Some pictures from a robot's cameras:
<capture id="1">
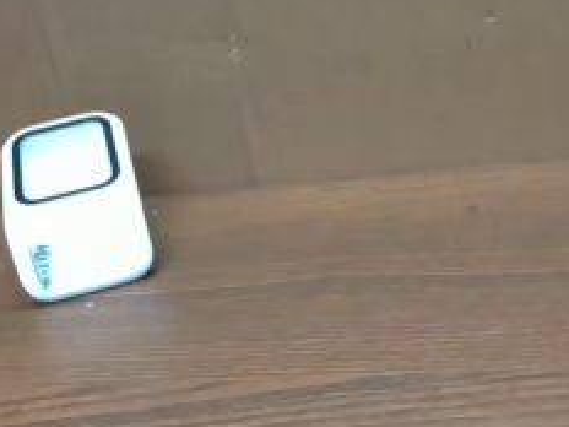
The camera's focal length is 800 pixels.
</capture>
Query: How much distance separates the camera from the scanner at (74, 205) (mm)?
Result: Close to 526 mm.
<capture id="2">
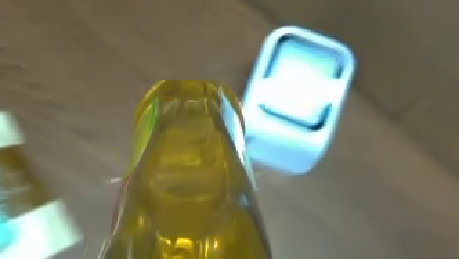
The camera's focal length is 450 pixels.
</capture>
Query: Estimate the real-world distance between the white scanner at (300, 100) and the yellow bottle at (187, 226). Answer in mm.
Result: About 354 mm apart.
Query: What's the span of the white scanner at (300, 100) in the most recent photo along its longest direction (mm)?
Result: Roughly 141 mm.
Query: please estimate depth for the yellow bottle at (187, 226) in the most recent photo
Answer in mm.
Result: 89 mm from the camera.
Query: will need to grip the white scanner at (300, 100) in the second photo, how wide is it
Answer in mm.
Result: The white scanner at (300, 100) in the second photo: about 93 mm.
